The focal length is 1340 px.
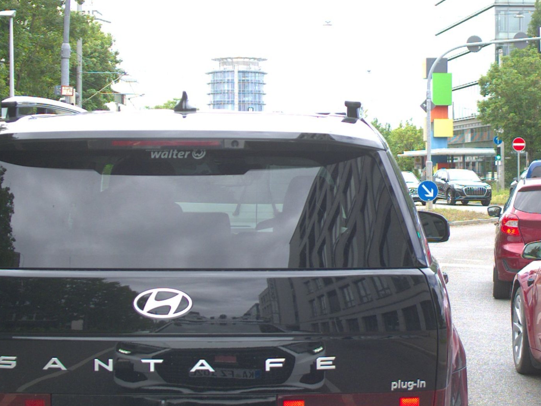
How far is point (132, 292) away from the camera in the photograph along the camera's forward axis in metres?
3.74

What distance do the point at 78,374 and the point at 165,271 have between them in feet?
1.22

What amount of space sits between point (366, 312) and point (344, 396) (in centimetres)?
25

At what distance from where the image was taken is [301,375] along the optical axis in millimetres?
3806

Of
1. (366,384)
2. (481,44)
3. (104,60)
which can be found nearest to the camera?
(366,384)

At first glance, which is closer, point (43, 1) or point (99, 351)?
point (99, 351)

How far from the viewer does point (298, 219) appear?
388 cm

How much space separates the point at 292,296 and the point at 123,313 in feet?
1.57

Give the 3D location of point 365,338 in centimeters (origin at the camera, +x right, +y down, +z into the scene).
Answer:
(27, 38, 376)

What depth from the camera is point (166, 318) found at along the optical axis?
3.76m

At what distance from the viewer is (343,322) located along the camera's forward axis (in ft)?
12.3

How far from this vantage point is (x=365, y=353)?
3.78 meters

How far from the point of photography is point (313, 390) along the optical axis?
373 centimetres

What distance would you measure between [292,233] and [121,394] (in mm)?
661

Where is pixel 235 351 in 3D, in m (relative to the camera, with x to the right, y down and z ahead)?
(-0.10, 0.40, 3.69)

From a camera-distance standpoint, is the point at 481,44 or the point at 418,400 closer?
the point at 418,400

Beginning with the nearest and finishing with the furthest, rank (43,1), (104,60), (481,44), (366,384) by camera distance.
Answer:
1. (366,384)
2. (481,44)
3. (43,1)
4. (104,60)

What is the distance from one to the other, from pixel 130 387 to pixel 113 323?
0.61 feet

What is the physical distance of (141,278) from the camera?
3969 mm

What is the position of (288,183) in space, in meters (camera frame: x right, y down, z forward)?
(0.05, -0.06, 3.92)

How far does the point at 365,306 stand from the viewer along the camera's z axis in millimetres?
3765

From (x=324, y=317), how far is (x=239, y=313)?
235 millimetres

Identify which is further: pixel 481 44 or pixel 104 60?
pixel 104 60
